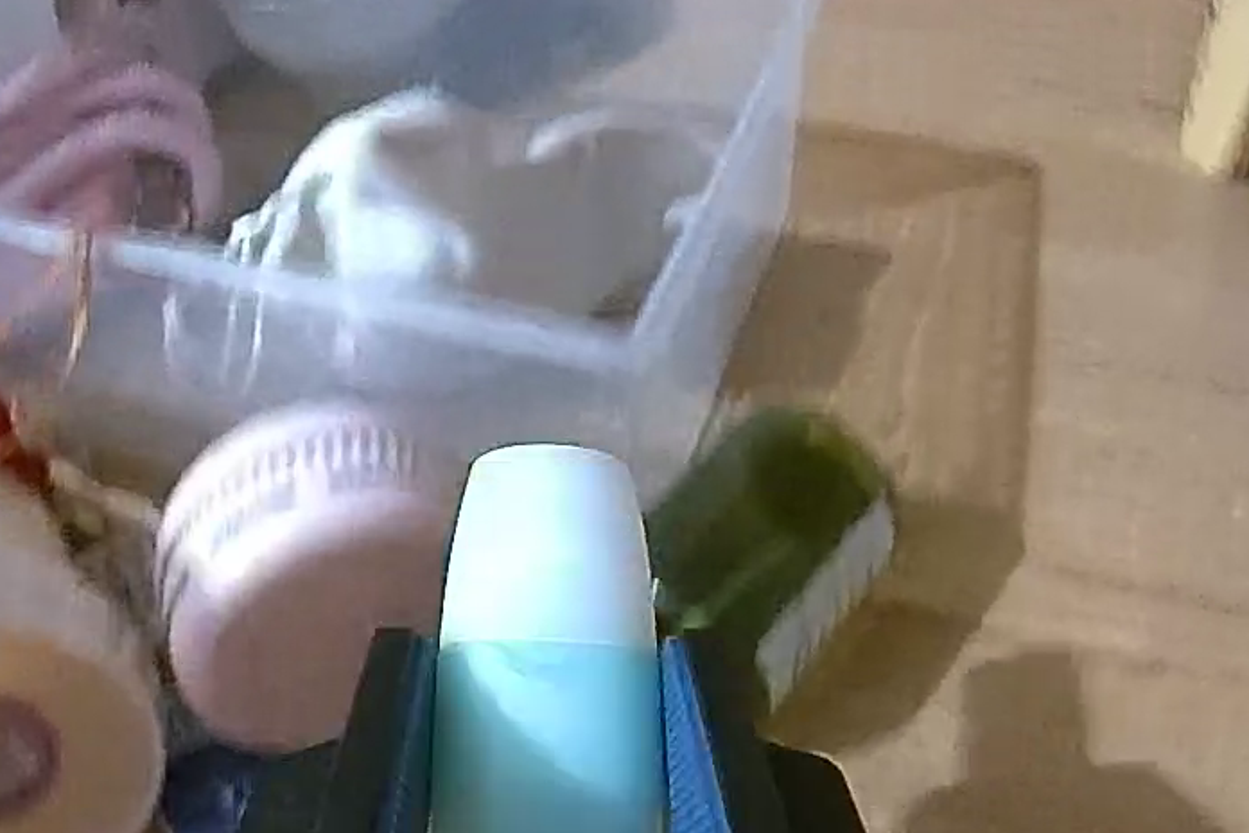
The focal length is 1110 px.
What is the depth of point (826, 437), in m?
0.202
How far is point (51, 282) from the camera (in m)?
0.221
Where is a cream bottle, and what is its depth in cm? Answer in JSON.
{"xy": [1248, 27], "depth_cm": 28.0}
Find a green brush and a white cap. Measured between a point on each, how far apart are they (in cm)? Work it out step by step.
Green brush: pixel (772, 530), depth ≈ 18.8 cm
White cap: pixel (550, 546), depth ≈ 12.2 cm
Gap across the image ≈ 4.0 cm
Depth gap = 18.8 − 12.2 = 6.6 cm
Total distance = √(gap across the image² + depth gap²) = √(4.0² + 6.6²) = 7.7 cm
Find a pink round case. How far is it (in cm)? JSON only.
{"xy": [305, 566], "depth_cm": 16.3}
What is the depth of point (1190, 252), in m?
0.295
